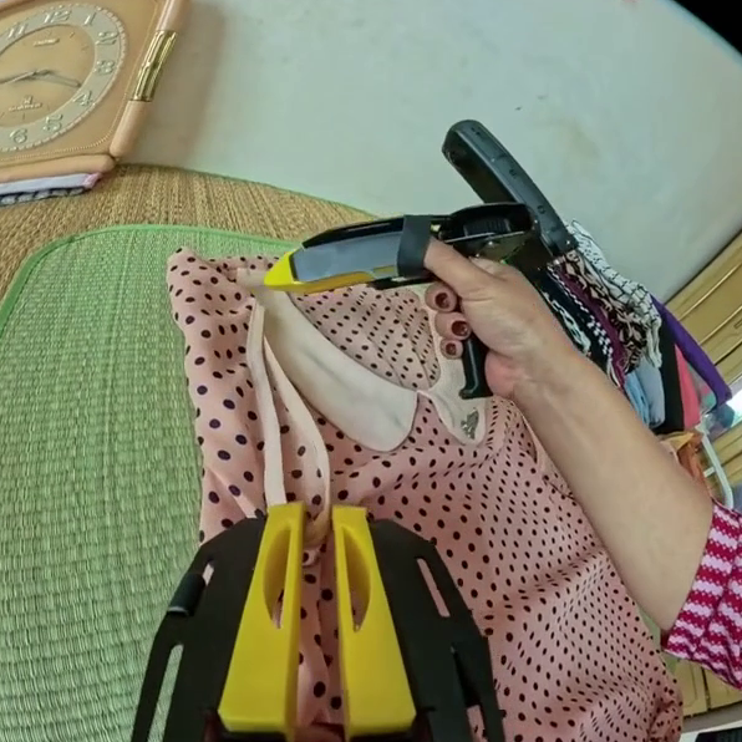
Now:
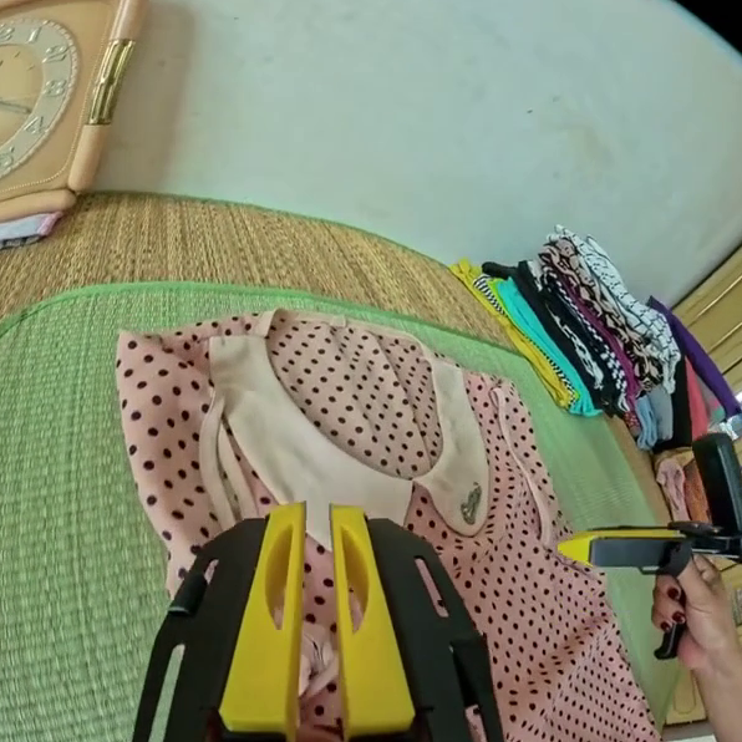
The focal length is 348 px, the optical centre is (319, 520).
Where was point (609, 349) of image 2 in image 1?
[594, 318]
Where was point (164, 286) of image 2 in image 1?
[195, 230]
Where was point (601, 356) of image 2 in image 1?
[588, 325]
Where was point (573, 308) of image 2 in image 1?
[560, 283]
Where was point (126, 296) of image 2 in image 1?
[162, 234]
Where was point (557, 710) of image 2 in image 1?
[566, 615]
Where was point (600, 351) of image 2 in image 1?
[586, 321]
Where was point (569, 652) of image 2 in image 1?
[572, 565]
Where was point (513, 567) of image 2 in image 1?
[510, 475]
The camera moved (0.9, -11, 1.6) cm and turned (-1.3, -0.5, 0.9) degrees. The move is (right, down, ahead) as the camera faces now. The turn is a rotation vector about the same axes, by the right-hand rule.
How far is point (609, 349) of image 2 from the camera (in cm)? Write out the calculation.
Match in image 1: (594, 318)
Lens distortion: too large to triangulate
Depth by eye ≈ 48.8 cm
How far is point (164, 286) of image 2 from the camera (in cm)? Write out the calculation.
Match in image 1: (195, 230)
Lens distortion: too large to triangulate
Depth by eye ≈ 29.9 cm
